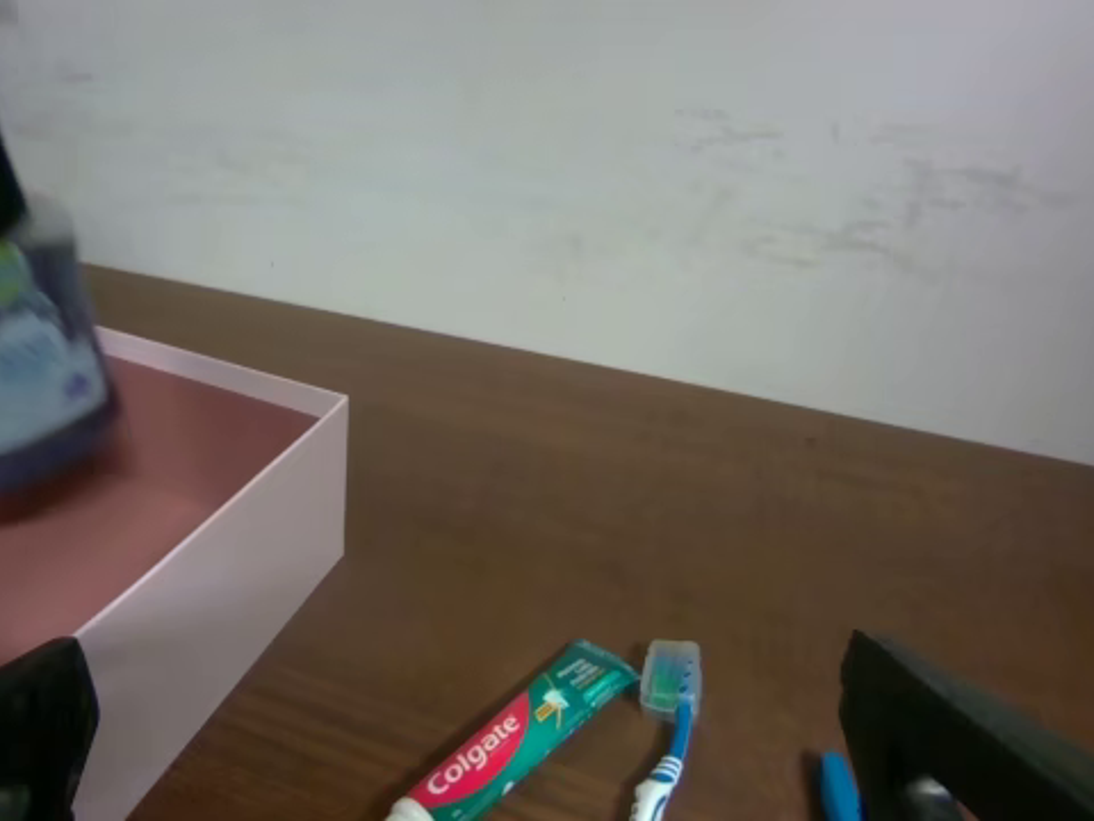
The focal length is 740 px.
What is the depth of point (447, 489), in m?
0.446
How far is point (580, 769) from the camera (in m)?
0.284
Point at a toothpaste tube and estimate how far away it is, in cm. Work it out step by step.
Location: (463, 787)
Endpoints: (491, 723), (532, 769)
Span in pixels = √((532 − 491)² + (769 − 723)²) = 62 px
Physical span ≈ 2.2 cm
Depth = focal length × physical span ÷ span in pixels = 740 × 2.2 ÷ 62 = 26.3 cm
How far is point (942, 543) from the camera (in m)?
0.446
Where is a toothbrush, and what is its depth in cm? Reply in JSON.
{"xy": [671, 685], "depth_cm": 30.8}
